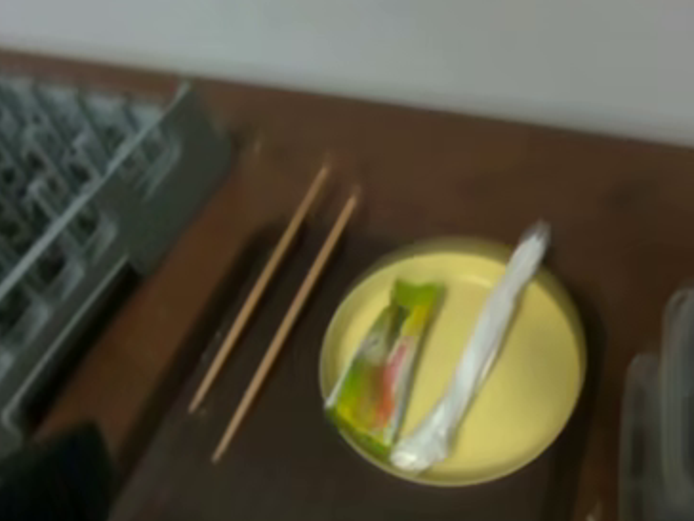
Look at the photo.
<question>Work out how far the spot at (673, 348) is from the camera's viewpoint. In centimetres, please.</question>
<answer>33.6 cm or so.</answer>
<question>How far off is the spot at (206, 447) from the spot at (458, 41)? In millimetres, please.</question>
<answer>411 mm or so.</answer>
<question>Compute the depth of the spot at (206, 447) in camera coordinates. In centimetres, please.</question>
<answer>Estimated at 45.1 cm.</answer>
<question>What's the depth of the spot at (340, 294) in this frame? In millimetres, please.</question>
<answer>511 mm from the camera.</answer>
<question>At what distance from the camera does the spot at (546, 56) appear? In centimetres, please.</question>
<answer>Roughly 54.7 cm.</answer>
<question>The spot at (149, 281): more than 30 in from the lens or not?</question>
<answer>No</answer>
